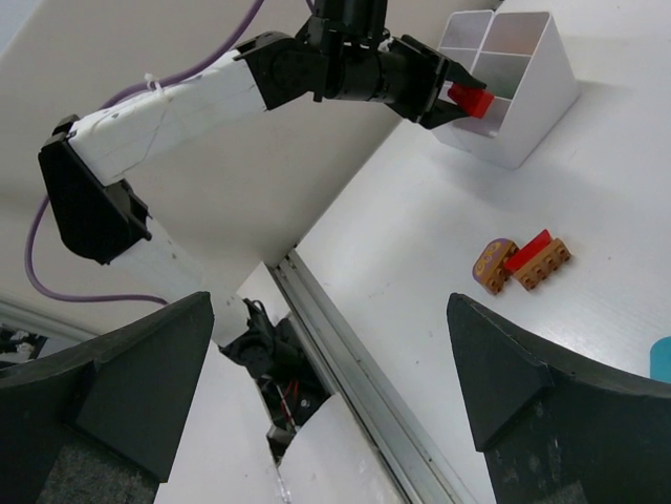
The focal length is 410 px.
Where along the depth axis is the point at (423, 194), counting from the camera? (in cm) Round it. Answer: Approx. 68 cm
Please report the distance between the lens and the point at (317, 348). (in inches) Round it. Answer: Approx. 26 in
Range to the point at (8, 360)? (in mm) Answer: Approx. 1249 mm
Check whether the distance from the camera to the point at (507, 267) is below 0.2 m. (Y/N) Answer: N
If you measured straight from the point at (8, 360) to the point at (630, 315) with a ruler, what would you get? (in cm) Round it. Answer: Approx. 159 cm
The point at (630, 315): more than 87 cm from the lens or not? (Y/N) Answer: N
